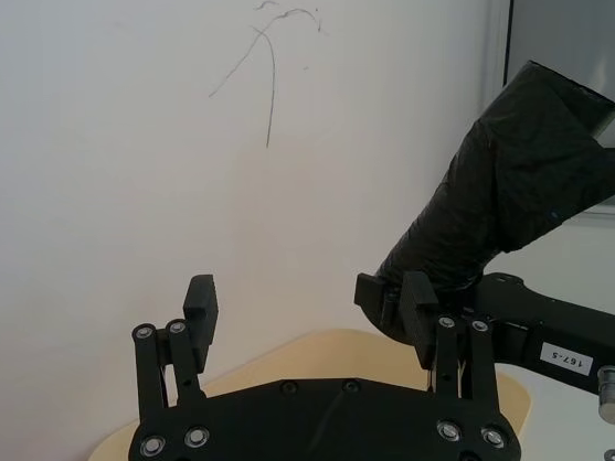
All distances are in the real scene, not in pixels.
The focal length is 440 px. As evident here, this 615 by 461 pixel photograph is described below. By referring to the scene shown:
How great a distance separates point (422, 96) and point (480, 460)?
2.209ft

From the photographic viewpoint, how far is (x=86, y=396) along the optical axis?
0.321 m

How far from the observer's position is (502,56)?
3.006 ft

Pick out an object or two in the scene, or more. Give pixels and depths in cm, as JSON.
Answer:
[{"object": "garbage bag", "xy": [507, 191], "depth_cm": 17.9}]

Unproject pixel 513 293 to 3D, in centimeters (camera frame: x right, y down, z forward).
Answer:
(11.1, 3.4, 23.4)

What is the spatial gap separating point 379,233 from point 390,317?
0.443 metres

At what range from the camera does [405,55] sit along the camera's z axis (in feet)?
2.073

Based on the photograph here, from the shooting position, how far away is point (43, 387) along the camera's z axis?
0.962 feet

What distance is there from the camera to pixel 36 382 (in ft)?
0.949

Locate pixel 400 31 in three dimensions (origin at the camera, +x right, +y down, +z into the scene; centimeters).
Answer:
(12.8, -27.5, 60.7)

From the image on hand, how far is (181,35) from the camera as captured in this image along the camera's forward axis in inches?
13.02

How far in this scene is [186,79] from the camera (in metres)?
0.340

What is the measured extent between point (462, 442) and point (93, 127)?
28.7 cm

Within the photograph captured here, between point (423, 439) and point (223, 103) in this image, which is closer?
point (423, 439)

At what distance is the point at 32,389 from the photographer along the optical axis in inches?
11.30

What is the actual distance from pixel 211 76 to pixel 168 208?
0.115m

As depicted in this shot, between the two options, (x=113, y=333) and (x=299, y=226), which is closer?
(x=113, y=333)

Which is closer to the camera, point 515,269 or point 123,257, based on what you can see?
point 123,257
